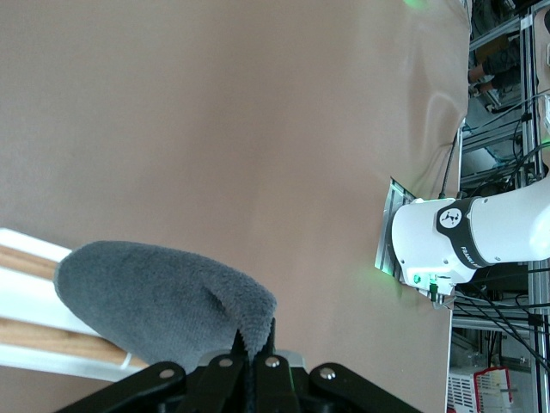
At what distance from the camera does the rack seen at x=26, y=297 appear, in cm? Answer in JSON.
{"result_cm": 29.9}

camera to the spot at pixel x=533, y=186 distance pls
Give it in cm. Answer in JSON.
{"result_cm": 48.2}

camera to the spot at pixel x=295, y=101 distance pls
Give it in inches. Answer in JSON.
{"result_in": 22.0}

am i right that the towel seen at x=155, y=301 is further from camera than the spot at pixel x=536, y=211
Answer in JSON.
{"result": false}

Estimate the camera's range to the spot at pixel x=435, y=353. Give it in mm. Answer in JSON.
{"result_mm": 671}

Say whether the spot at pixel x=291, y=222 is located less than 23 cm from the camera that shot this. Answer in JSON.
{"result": false}

